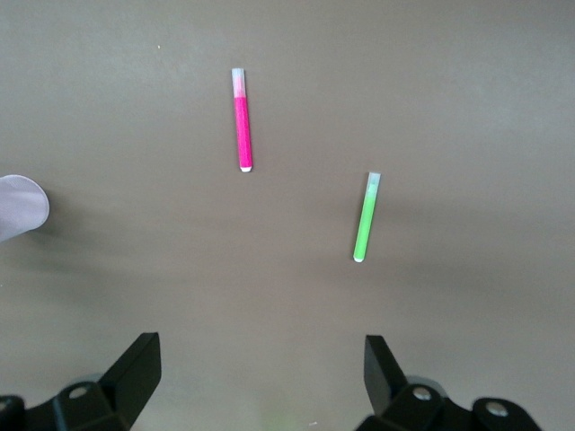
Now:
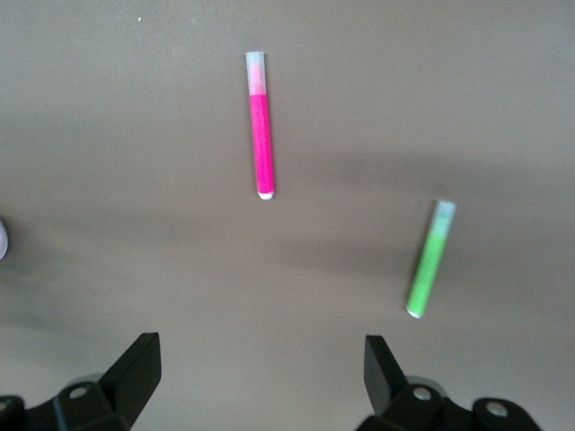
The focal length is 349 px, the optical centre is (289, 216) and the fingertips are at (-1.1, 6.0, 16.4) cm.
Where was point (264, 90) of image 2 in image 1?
[244, 95]
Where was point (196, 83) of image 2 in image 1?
[196, 90]
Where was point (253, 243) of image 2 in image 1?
[237, 207]
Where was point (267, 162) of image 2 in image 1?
[246, 145]
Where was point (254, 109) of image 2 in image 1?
[237, 108]
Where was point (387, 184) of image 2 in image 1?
[333, 161]
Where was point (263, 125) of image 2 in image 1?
[244, 119]
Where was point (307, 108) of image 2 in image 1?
[275, 107]
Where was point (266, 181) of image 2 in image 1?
[246, 158]
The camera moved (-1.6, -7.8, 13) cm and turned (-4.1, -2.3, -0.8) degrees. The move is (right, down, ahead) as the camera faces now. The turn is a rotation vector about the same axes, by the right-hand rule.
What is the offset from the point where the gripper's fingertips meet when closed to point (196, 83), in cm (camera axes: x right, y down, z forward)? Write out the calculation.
Same point in image 1: (196, 90)
Lens distortion: small
Corrected for the turn = (196, 90) rotated by (4.1, 2.3, 0.8) degrees = (210, 61)
Disparity in y = 61 - 83 = -22 px
Pixels from centre = 61 - 216 = -155 px
Depth = (focal length * move down - pixels from centre * move ahead) / disparity = (349 * (-7.8) - (-155) * 13) / (-22) = (-2722.2 - (-2015)) / (-22) = -707.2 / (-22) = 32.1 cm
Right of the camera ~ -8.7 cm
Down from the camera ~ -12.3 cm
Offset = (right, down, depth) - fingertips = (-8.7, -12.3, 32.1) - (-1.1, 6.0, 16.4) = (-7.6, -18.3, 15.7) cm
Between the fingers? no
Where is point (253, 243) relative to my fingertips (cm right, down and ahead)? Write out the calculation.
Same point in image 1: (237, 207)
Lens distortion: small
Corrected for the turn = (237, 207) rotated by (4.1, 2.3, 0.8) degrees = (251, 181)
Disparity in y = 181 - 243 = -62 px
Pixels from centre = 181 - 216 = -35 px
Depth = (focal length * move down - pixels from centre * move ahead) / disparity = (349 * (-7.8) - (-35) * 13) / (-62) = (-2722.2 - (-455)) / (-62) = -2267.2 / (-62) = 36.6 cm
Right of the camera = (x - centre x) * depth / focal length = (253 - 289) * 36.6 / 349 = -3.8 cm
Down from the camera = (y - centre y) * depth / focal length = (243 - 216) * 36.6 / 349 = 2.8 cm
Offset = (right, down, depth) - fingertips = (-3.8, 2.8, 36.6) - (-1.1, 6.0, 16.4) = (-2.7, -3.2, 20.2) cm
Between the fingers? no
